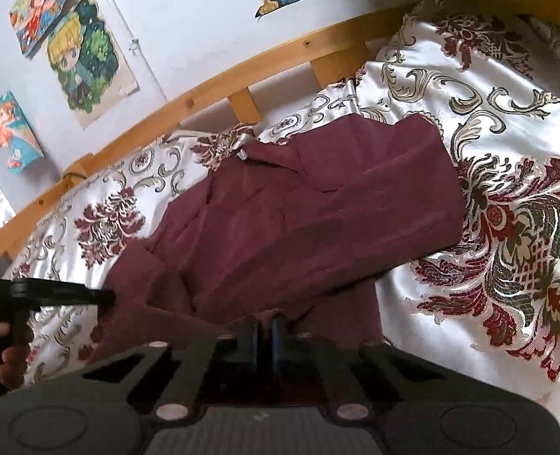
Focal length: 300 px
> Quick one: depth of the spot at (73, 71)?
680 millimeters
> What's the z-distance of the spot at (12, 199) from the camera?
1012 millimeters
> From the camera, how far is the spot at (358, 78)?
451 millimeters
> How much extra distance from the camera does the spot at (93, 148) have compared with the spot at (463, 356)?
678 millimeters
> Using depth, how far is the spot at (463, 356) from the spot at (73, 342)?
423 millimeters
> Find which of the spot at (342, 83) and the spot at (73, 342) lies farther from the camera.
the spot at (342, 83)
